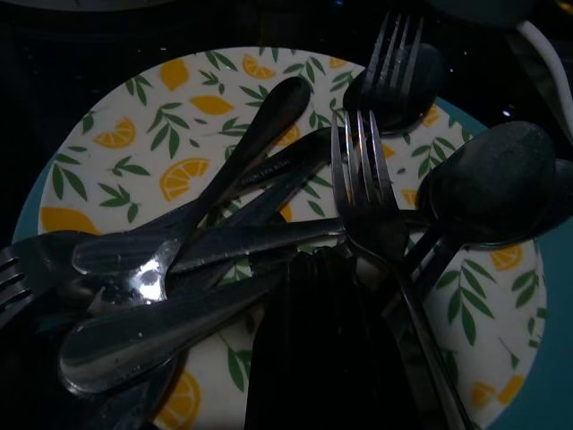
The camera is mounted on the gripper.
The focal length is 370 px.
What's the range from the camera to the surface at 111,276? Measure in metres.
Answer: 0.112 m
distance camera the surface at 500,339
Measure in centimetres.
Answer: 12.6 cm
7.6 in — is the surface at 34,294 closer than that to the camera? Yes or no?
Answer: yes
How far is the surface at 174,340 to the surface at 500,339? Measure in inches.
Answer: 4.3 in
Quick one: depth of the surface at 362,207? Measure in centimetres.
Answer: 13.0 cm
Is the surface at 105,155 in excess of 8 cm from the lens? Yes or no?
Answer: yes
